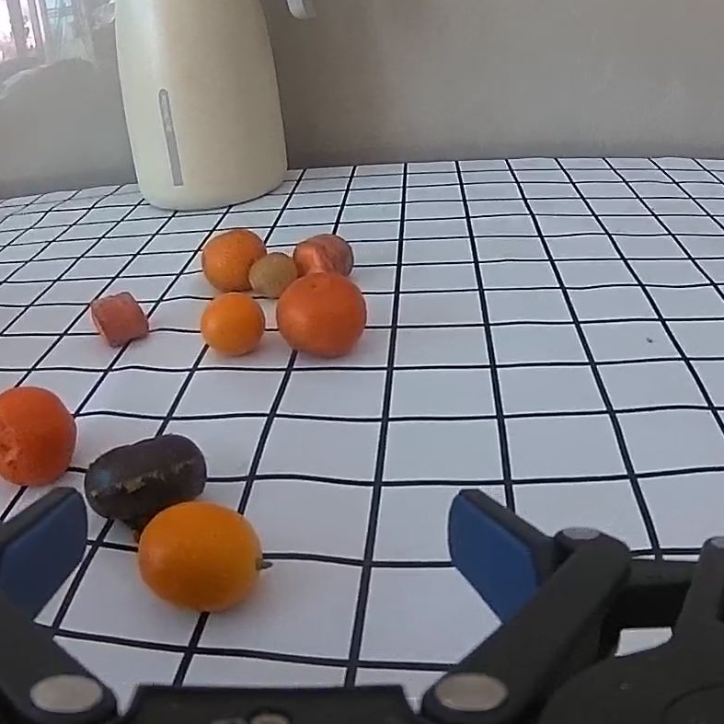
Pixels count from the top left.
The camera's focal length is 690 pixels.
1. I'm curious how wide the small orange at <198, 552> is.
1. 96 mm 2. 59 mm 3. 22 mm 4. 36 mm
4
